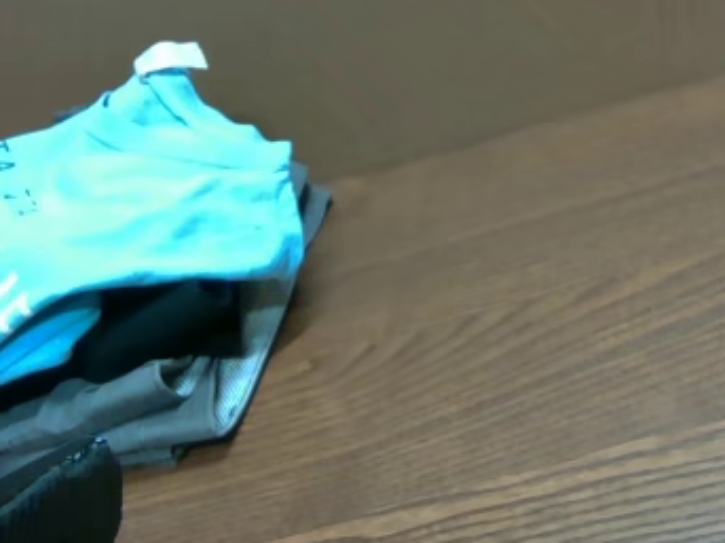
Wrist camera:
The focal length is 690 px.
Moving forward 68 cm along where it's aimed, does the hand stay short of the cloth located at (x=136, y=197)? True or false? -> False.
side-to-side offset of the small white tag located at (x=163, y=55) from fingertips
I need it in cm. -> 19.2 cm left, roughly.
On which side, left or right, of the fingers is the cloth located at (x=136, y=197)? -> Left, as far as I can tell.
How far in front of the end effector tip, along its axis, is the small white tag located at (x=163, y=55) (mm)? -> The small white tag located at (x=163, y=55): 390 mm.
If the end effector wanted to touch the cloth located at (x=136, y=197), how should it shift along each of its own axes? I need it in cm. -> The gripper should go 17.8 cm left, 7.9 cm down and 28.6 cm forward.
